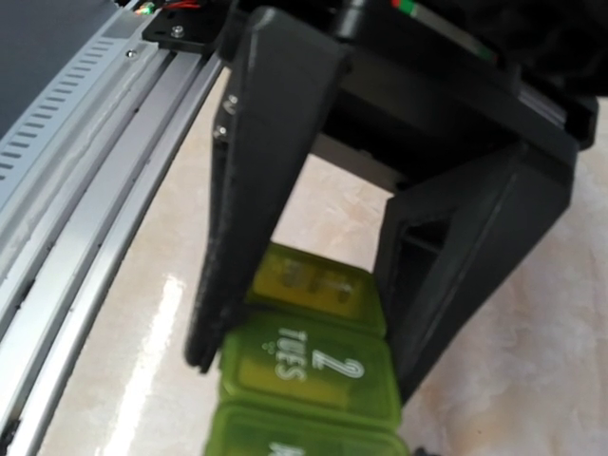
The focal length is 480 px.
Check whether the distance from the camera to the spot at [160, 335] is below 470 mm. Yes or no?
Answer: Yes
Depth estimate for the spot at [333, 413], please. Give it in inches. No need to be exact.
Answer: 4 in
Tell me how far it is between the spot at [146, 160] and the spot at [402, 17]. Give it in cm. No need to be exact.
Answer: 26 cm
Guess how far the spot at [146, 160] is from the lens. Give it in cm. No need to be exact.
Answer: 32 cm
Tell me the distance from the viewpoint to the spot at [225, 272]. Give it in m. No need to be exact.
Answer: 0.10 m
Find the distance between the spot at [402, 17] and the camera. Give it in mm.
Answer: 98 mm
